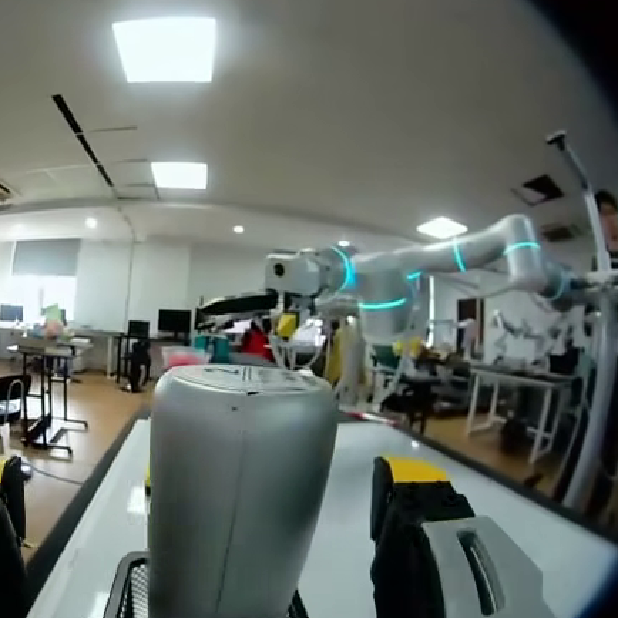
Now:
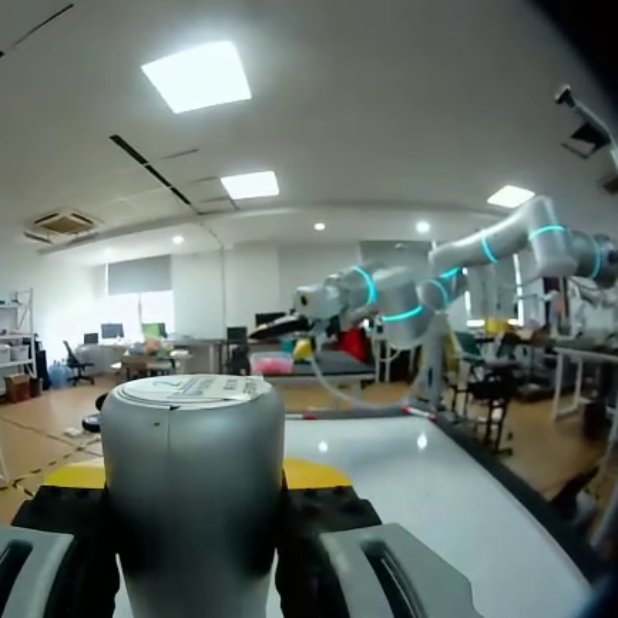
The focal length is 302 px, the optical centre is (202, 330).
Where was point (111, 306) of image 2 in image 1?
[13, 287]
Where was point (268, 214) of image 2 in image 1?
[189, 208]
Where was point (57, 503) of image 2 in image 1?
on the gripper
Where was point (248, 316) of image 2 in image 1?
[151, 312]
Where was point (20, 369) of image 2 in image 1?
out of view
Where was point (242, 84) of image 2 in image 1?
[207, 66]
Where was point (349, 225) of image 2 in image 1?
[269, 232]
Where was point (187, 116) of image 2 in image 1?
[138, 87]
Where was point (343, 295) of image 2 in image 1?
[323, 272]
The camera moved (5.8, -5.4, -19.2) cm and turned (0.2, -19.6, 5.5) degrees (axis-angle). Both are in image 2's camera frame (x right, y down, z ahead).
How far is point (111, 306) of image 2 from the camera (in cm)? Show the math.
Same point in image 1: (13, 287)
Lens distortion: too large to triangulate
Depth by eye ≈ 571.2 cm
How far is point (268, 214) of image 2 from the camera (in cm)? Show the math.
Same point in image 1: (189, 208)
Lens distortion: too large to triangulate
Depth by eye ≈ 386.2 cm
